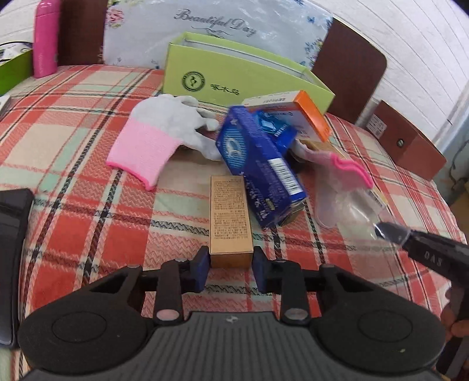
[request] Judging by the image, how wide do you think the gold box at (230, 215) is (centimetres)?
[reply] 2.8 cm
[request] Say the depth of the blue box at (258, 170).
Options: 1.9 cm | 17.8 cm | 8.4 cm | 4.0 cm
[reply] 17.8 cm
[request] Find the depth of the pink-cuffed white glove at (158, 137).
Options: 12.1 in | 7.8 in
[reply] 7.8 in
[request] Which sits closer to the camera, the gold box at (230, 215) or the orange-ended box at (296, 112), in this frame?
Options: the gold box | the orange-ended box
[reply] the gold box
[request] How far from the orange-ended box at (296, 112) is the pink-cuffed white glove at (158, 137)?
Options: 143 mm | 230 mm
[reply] 143 mm
